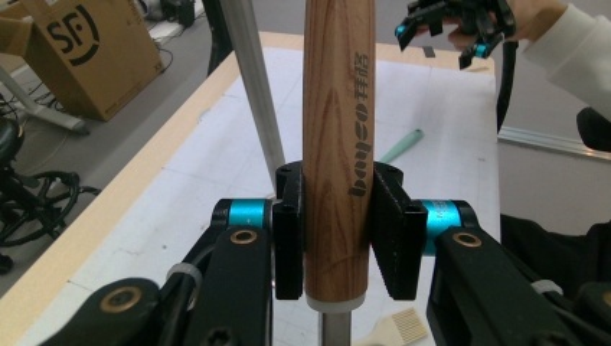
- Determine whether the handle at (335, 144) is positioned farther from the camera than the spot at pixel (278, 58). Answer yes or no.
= No.
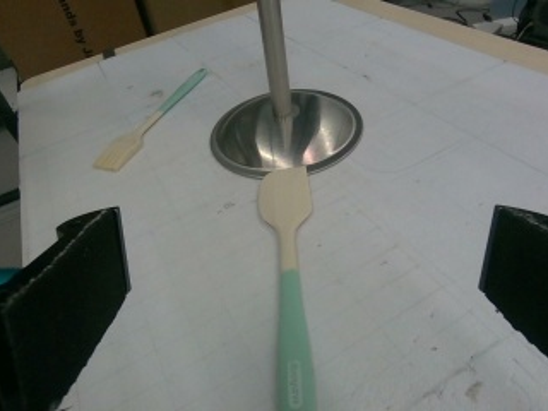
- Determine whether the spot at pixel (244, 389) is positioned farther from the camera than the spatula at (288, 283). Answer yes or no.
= No.
